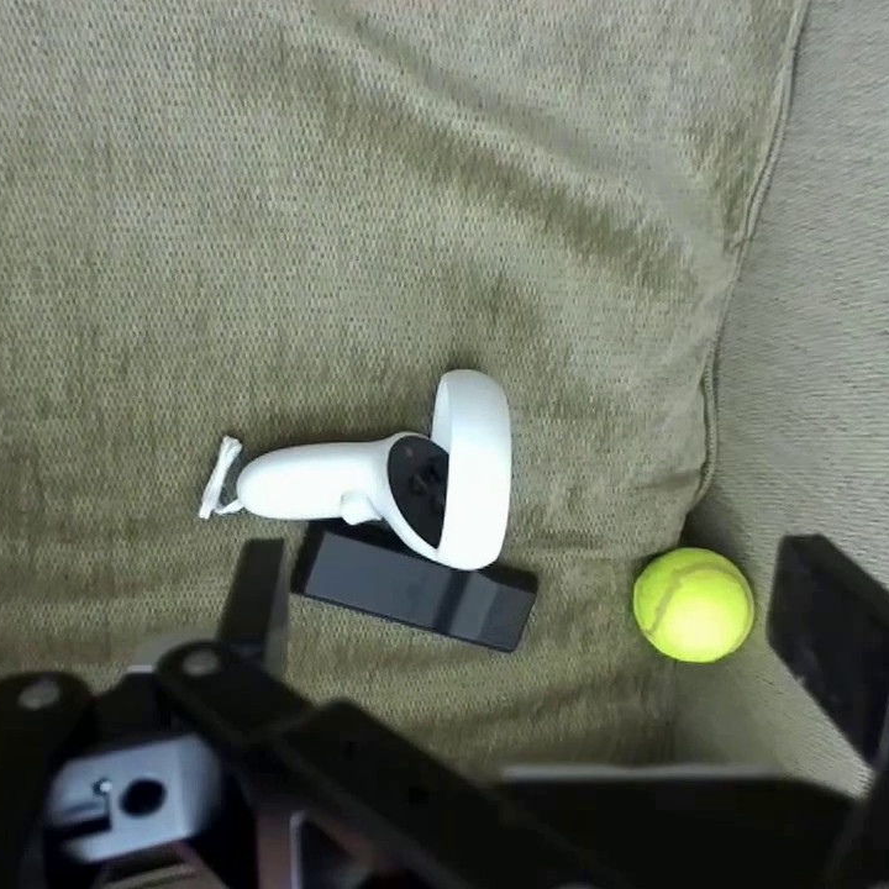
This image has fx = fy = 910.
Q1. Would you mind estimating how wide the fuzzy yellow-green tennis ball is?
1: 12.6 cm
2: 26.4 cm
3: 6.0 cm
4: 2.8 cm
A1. 3

